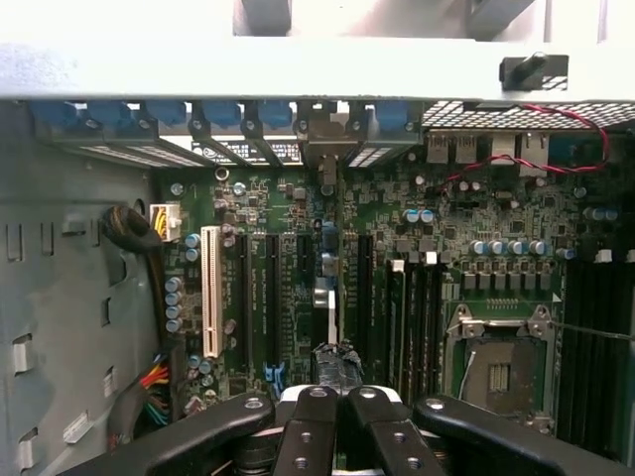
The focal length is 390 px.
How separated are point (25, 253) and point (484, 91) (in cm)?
17.1

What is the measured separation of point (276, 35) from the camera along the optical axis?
0.27 metres

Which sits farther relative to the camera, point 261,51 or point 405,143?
point 405,143

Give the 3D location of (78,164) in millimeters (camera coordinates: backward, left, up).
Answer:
(-181, 111, 37)

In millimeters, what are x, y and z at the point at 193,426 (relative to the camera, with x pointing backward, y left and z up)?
(-89, 28, -42)

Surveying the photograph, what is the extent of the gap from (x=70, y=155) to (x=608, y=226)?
1.062 ft

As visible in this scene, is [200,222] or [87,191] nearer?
[87,191]

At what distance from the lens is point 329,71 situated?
0.11 metres

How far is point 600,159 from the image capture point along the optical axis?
0.841ft

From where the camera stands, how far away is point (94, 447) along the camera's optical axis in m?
0.19

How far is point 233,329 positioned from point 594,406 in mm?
258

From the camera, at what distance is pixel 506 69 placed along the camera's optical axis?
109 mm

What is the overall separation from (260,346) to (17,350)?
0.485ft

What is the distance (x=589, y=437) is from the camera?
27.3 cm

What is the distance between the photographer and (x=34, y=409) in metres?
0.15

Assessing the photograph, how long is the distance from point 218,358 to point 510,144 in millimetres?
233

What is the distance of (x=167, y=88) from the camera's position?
0.359 feet

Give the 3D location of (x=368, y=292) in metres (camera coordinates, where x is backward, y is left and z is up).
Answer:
(-0.263, -0.035, -0.033)

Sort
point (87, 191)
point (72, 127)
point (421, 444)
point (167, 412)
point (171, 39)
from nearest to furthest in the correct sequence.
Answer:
1. point (421, 444)
2. point (171, 39)
3. point (72, 127)
4. point (87, 191)
5. point (167, 412)

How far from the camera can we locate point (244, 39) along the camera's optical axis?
107mm

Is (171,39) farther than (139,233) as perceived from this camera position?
No

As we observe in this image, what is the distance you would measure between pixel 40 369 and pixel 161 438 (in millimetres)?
108

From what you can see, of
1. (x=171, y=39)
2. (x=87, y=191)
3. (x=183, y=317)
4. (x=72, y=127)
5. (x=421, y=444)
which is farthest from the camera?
(x=183, y=317)
